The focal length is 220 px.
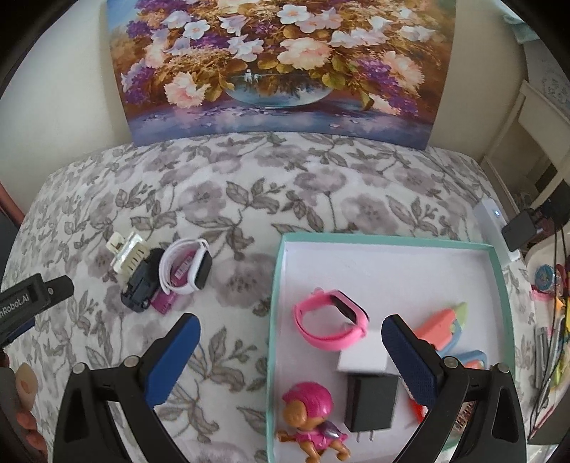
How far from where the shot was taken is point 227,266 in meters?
0.22

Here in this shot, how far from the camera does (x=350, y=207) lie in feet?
0.86

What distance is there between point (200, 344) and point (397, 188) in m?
0.32

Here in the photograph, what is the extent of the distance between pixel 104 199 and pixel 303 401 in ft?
1.37

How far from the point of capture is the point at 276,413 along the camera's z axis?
15.3cm

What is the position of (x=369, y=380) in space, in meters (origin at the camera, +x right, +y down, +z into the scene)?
(0.063, 0.101, 0.141)

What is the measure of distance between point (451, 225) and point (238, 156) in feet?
1.11

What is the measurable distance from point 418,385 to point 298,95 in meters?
0.38

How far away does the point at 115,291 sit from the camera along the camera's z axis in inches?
8.05

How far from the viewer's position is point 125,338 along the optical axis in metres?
0.18

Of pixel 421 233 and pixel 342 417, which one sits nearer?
pixel 342 417

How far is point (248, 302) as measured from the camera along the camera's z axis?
0.678ft

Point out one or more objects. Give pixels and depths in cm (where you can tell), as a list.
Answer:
- teal box (276, 320): 18.0 cm
- pink watch (331, 318): 19.7 cm
- doll (311, 420): 12.6 cm
- white watch (185, 267)
- flower painting (281, 67): 24.7 cm
- black charger (370, 402): 13.4 cm

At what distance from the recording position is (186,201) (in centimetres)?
26.6

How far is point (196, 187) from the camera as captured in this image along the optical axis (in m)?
0.28

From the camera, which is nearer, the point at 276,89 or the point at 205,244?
the point at 205,244

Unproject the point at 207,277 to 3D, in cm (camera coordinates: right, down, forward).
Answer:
(-8.6, 2.8, 21.8)

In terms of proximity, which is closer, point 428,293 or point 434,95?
point 428,293
